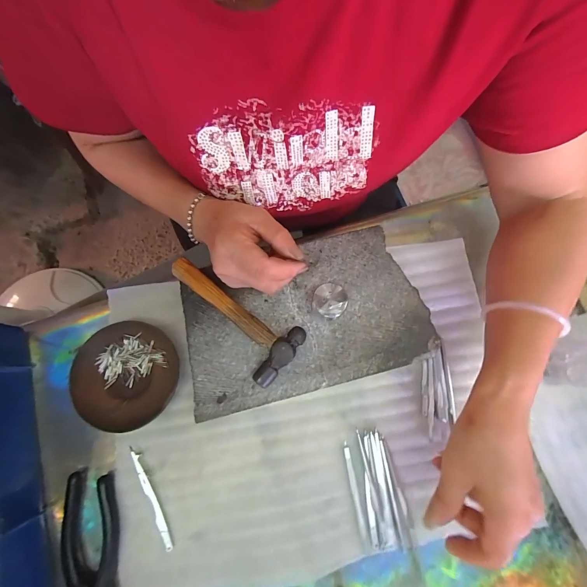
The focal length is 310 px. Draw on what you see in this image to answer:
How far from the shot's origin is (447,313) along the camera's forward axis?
1.217ft

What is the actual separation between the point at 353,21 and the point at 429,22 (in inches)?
1.85

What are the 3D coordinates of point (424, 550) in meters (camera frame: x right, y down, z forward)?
(0.131, 0.258, 0.307)

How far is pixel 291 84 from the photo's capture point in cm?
22.2

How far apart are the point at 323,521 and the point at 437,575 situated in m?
0.123

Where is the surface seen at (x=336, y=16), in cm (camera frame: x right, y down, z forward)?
(2.6, -17.0, 18.8)

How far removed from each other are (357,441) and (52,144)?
45.82 inches

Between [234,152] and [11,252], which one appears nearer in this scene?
[234,152]

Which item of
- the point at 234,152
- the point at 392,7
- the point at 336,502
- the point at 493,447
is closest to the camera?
the point at 392,7

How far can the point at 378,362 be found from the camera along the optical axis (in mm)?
302

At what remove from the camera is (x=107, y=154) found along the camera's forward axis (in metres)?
0.359

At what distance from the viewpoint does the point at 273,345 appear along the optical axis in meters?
0.288

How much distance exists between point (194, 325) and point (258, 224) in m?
0.122

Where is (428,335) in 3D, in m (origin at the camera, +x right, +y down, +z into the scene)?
(0.136, 0.042, 0.309)

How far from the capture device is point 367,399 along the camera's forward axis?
1.145ft

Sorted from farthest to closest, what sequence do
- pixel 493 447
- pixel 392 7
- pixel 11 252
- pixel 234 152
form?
pixel 11 252, pixel 234 152, pixel 493 447, pixel 392 7

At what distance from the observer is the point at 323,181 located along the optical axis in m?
0.300

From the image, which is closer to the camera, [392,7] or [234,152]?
[392,7]

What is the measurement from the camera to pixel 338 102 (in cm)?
23.6

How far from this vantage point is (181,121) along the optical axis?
0.812 ft

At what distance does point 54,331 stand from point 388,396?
0.410m

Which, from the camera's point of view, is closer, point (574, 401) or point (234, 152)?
point (234, 152)

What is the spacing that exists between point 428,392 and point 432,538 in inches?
5.54
